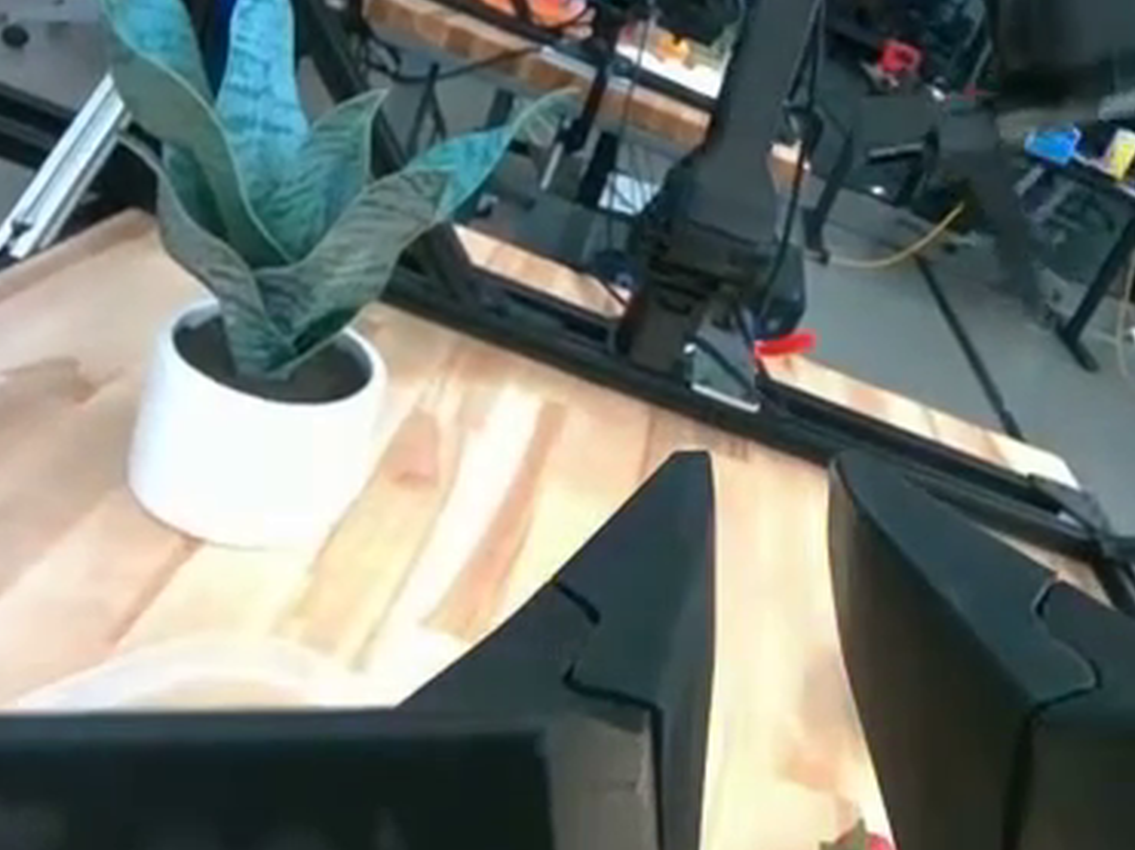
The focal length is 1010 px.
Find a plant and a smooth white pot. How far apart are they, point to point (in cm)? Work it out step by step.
Plant: at (286, 231), depth ≈ 39.4 cm
Smooth white pot: at (253, 467), depth ≈ 41.5 cm
Difference across the image ≈ 9.9 cm
Depth difference = 41.5 - 39.4 = 2.1 cm
Straight-line distance = sqrt(difference across the image^2 + depth difference^2) = sqrt(9.9^2 + 2.1^2) = 10.1 cm
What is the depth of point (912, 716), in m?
0.09
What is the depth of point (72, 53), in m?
2.87
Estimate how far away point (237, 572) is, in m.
0.42
